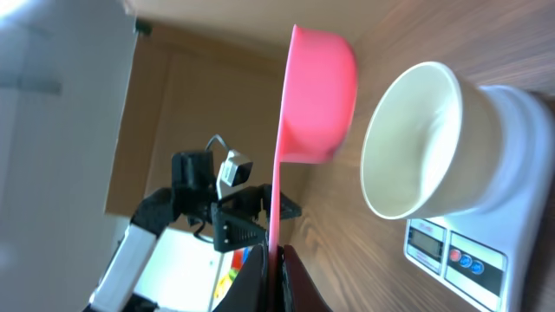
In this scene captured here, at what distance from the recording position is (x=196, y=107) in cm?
103.2

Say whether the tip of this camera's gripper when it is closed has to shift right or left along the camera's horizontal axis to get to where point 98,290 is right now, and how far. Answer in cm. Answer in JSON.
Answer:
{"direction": "left", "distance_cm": 30.9}

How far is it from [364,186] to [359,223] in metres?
0.241

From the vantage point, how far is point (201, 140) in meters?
1.046

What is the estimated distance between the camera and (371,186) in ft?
1.168

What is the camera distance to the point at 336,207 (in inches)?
28.08

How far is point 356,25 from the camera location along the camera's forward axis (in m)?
0.753

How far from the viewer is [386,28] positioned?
0.665 metres

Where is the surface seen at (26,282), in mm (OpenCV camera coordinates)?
(-2087, 1072, 2346)

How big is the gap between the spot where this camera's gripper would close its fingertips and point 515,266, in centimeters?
25.3

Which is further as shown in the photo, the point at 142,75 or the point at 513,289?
the point at 142,75

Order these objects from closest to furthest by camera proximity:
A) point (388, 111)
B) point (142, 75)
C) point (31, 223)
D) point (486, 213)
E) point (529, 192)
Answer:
point (529, 192) < point (486, 213) < point (388, 111) < point (142, 75) < point (31, 223)

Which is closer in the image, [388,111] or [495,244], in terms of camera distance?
[495,244]

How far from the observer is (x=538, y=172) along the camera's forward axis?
0.232 meters

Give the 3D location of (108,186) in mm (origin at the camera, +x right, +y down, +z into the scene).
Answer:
(-617, 116, 1041)

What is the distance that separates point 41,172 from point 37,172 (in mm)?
25

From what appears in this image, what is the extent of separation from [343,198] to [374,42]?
409mm

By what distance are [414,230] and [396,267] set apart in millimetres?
85

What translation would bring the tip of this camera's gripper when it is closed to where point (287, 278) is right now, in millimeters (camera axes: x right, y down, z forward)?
(3, -5, -26)

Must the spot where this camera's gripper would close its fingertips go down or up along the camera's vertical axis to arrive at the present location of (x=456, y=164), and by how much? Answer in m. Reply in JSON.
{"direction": "up", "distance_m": 0.028}

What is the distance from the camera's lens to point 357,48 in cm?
84.3

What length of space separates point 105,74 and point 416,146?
8.161 feet

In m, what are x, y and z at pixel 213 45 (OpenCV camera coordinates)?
(-0.219, -0.398, 1.011)

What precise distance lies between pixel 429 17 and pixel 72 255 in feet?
9.664

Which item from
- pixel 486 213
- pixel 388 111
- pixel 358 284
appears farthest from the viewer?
pixel 358 284

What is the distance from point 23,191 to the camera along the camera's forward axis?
224.7 cm

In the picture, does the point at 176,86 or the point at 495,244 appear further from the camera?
the point at 176,86
